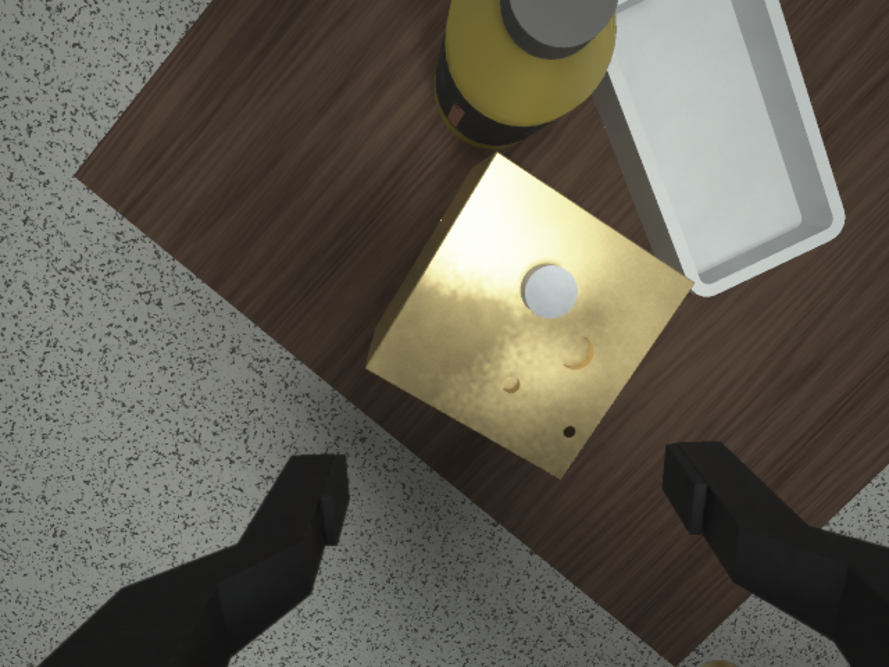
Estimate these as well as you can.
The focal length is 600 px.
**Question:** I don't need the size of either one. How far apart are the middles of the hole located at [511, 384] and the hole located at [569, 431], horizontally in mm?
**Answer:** about 31 millimetres

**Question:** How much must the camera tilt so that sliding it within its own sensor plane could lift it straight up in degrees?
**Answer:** about 78°

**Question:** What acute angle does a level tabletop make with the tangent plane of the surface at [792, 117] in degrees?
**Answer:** about 90°

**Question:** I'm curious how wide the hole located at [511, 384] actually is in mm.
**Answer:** about 7 millimetres

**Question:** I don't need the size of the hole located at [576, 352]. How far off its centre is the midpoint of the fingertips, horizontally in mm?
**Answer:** about 45 millimetres

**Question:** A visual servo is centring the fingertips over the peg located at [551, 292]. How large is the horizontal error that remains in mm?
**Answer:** about 41 millimetres

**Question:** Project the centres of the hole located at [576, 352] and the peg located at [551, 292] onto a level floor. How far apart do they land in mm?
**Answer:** about 28 millimetres

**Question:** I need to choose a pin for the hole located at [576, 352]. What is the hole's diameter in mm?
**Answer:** about 14 millimetres

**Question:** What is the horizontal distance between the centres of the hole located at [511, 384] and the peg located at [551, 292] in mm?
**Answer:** about 39 millimetres

